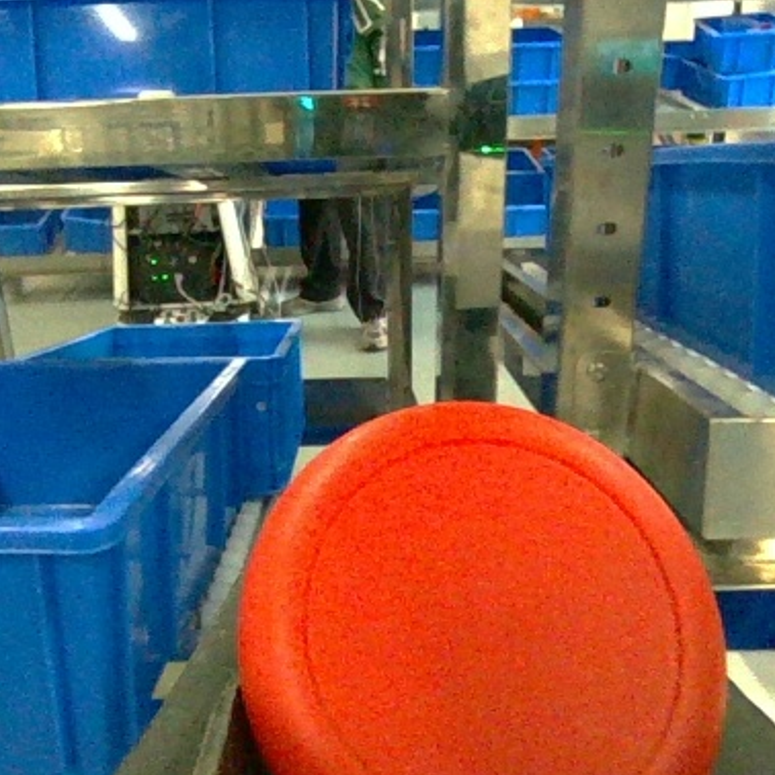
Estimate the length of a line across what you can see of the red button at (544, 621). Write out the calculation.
Physical size ≈ 3.9 cm
Edge pixels: (238, 621), (720, 621)
Size in the image = 720 - 238 = 482 px
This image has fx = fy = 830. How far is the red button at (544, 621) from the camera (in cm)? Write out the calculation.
Depth = focal length * physical size / size in the image = 830 * 3.9 / 482 = 6.7 cm
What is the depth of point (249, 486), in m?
0.982
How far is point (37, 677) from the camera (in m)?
0.454
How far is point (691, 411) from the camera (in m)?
0.480
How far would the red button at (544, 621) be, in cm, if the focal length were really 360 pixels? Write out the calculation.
Depth = focal length * physical size / size in the image = 360 * 3.9 / 482 = 2.9 cm
